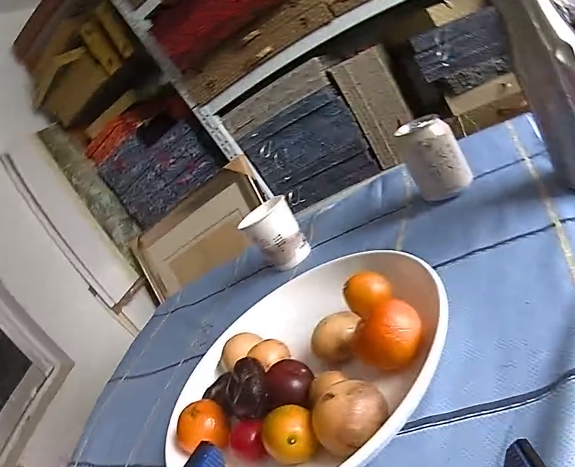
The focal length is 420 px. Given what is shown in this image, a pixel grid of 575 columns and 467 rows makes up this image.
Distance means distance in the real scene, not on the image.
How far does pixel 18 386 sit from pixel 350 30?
167.7cm

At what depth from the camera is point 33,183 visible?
149.2 centimetres

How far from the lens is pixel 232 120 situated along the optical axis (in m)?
1.472

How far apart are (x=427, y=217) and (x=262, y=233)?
0.693ft

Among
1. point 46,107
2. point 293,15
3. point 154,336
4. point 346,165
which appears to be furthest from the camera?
point 46,107

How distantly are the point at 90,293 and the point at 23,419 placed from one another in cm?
56.0

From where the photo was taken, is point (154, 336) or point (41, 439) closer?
point (154, 336)

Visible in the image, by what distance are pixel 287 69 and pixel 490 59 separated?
647mm

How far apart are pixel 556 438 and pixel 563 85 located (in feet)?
0.926

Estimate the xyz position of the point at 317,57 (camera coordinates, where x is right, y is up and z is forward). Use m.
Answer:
(0.074, 0.592, 1.319)

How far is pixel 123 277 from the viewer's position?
1.712 m

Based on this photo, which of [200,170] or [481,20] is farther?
[200,170]

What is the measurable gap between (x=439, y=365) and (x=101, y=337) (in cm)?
154.9

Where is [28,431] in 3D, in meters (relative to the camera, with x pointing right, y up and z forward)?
(-0.926, -0.587, 1.124)

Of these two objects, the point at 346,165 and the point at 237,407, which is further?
the point at 346,165

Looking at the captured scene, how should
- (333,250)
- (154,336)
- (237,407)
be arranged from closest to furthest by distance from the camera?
(237,407), (333,250), (154,336)

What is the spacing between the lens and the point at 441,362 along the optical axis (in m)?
0.255

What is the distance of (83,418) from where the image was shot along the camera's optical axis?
129.9 centimetres

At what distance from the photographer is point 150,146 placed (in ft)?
5.460

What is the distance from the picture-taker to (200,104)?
4.728ft

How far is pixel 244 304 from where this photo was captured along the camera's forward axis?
0.562 m

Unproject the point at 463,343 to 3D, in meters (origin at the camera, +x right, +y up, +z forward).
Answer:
(0.117, -0.071, 0.256)

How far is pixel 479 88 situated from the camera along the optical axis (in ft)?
3.746
